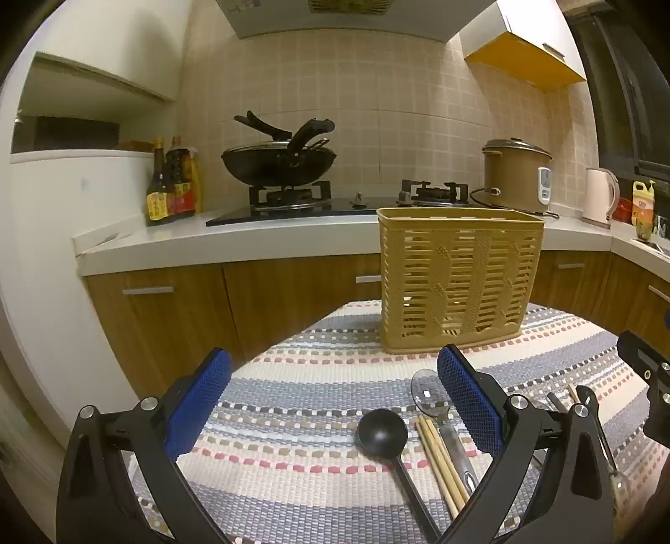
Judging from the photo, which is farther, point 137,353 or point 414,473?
point 137,353

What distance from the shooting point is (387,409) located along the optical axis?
20.0cm

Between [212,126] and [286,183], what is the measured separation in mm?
554

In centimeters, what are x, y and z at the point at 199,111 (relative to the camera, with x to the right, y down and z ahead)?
(-54.4, -66.9, 76.9)

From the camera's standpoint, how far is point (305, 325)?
46.2 centimetres

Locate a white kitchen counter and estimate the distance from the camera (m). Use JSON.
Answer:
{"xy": [235, 243], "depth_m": 0.385}

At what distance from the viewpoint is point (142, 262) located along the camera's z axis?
384 mm

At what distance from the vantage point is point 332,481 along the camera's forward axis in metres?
0.140

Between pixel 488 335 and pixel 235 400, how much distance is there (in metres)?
0.282

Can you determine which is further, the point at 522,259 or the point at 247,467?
the point at 522,259

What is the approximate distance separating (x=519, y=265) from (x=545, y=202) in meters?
0.673

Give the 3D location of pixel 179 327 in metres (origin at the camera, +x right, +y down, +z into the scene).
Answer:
(-0.315, 0.101, 0.448)

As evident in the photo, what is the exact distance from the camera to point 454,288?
0.235 meters

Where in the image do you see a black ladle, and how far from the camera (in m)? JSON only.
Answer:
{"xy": [382, 431], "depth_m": 0.160}

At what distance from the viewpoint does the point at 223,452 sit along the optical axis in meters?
0.159

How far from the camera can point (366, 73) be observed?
768mm

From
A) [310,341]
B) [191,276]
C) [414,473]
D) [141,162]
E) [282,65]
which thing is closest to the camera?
[414,473]

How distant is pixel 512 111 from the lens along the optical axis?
0.815m

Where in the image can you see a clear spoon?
[425,391]

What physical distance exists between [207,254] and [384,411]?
14.02 inches

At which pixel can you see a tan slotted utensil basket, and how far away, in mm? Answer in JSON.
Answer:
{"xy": [459, 276], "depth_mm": 228}

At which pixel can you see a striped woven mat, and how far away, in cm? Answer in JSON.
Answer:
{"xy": [293, 419], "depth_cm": 19.7}
